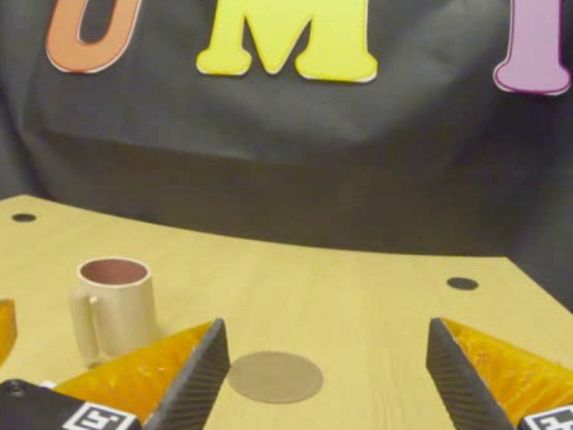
Along the camera's viewing axis, the surface at 386,65 is twenty-seven inches out.
The real-world distance between the coaster at 276,377 and the cup at 110,306 is approximately seven inches.
Of the coaster at 276,377 and the surface at 165,388, the more distant from the viewpoint is the coaster at 276,377.
The camera depth at the cup at 110,306 is fifteen inches.
Going straight from the surface at 440,84 to the surface at 386,65 covers four inches.
